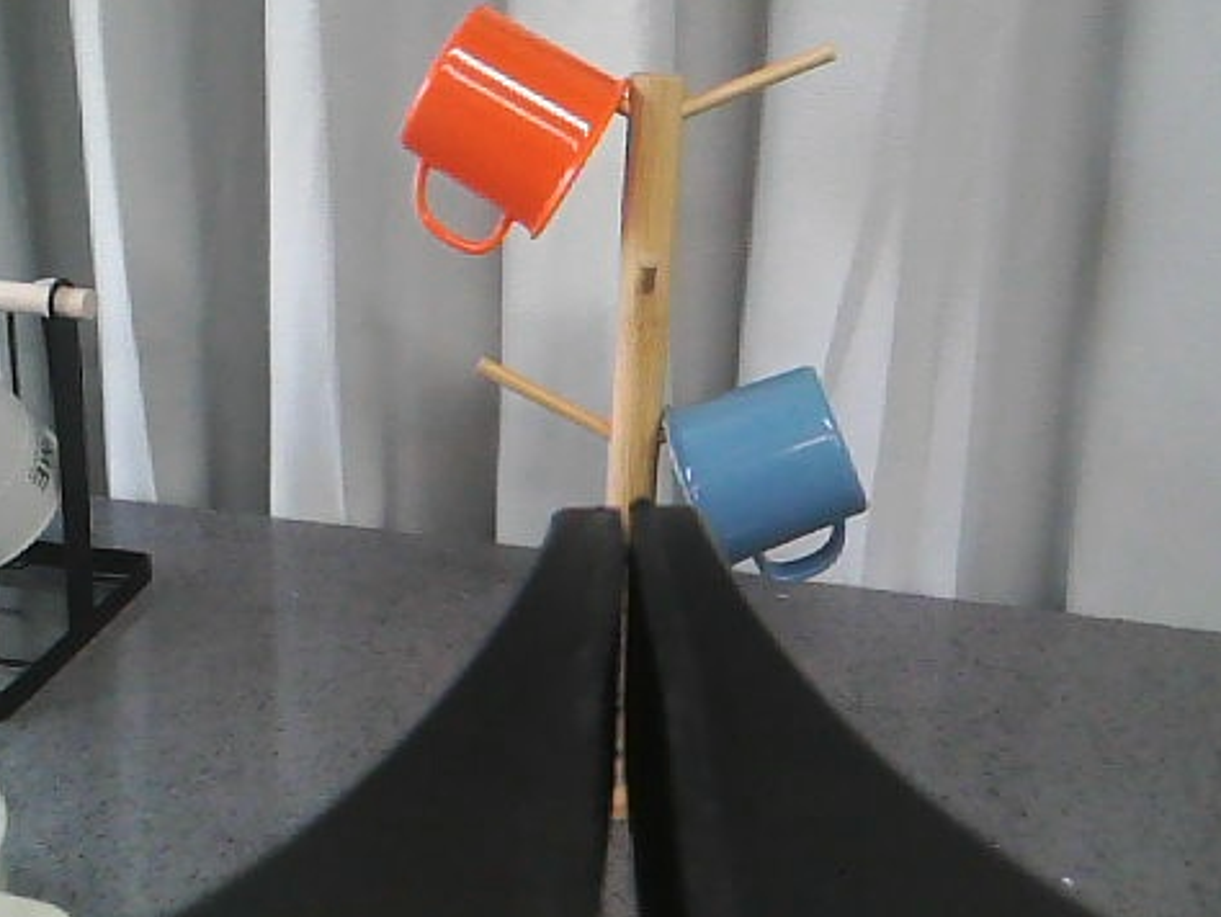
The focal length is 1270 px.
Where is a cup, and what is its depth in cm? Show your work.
Pixel: (511, 114)
Edges: (414, 95), (570, 181)
Size in pixels = √((570 − 414)² + (181 − 95)²) = 178 px
Physical size ≈ 6.8 cm
Distance from the camera = focal length × physical size / size in pixels = 1270 × 6.8 / 178 = 48.5 cm
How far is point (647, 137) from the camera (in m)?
0.492
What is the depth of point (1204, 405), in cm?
63.9
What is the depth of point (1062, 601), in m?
0.698
